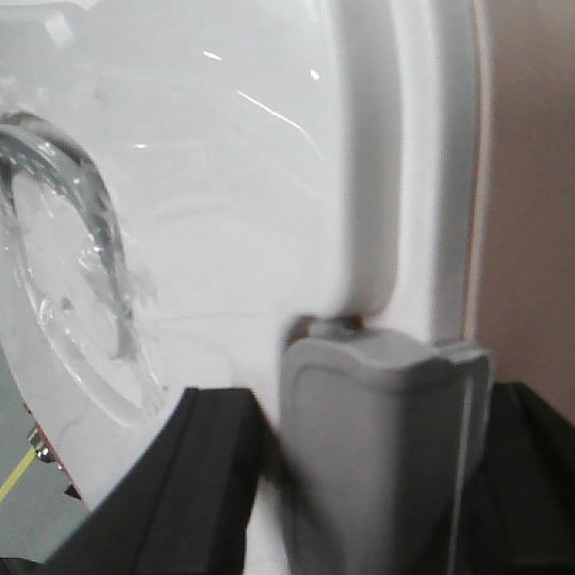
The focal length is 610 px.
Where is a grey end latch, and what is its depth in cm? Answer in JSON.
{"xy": [385, 409], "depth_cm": 8.2}
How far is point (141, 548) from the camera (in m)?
0.070
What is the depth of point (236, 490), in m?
0.085
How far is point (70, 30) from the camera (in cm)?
14.0
